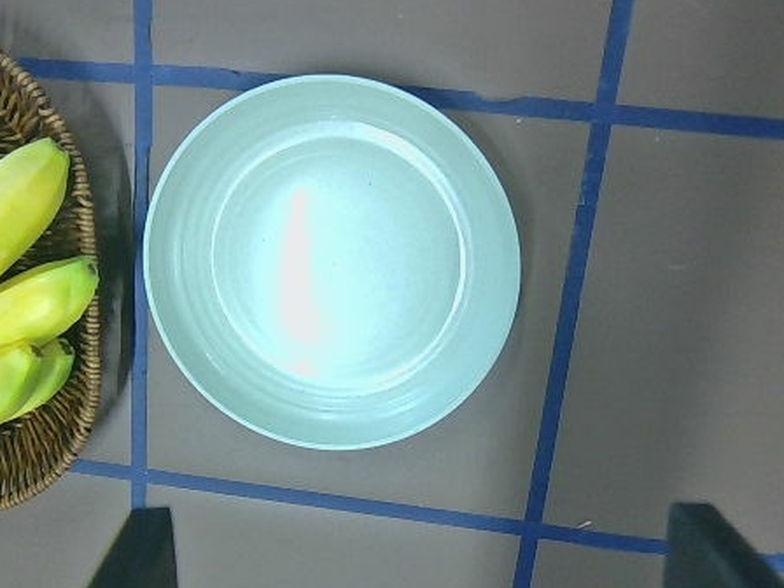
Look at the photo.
(1) For alignment with the pale mint plate at column 333, row 265, would you move the gripper left or right?
Solution: left
(2) Which way in the onboard image, up or down, gets the tool pointing at the pale mint plate at column 333, row 265?
Solution: up
(3) Please estimate how far the pale mint plate at column 333, row 265 lies ahead of the gripper tips along its pointing axis.
Solution: 287 mm
